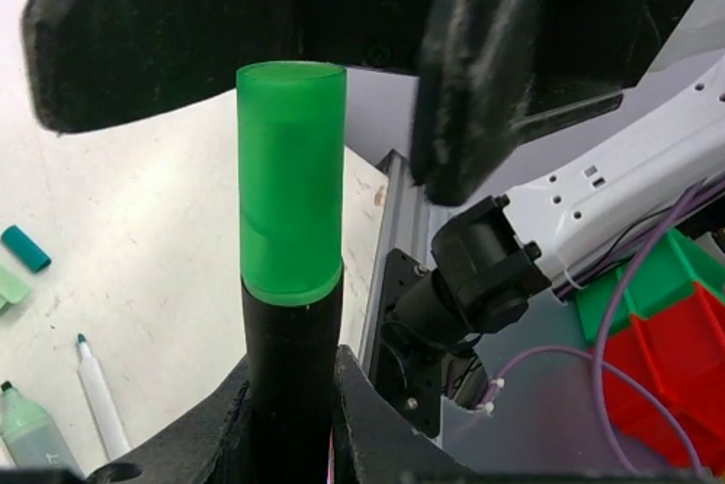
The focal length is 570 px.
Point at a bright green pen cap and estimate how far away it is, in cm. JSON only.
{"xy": [291, 101], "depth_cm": 7.2}
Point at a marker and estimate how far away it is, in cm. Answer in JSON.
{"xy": [100, 398], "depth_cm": 31.6}
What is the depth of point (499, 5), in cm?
4.6
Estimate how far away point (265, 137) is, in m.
0.074
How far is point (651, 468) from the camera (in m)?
0.669
